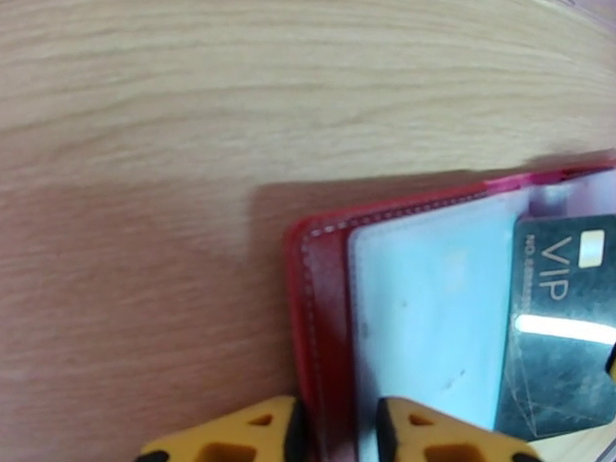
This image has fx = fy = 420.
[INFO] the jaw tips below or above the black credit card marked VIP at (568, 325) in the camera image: below
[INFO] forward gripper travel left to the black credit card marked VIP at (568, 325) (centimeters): 2.4
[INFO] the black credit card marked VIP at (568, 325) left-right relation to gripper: right
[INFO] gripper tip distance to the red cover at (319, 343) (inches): 0.8
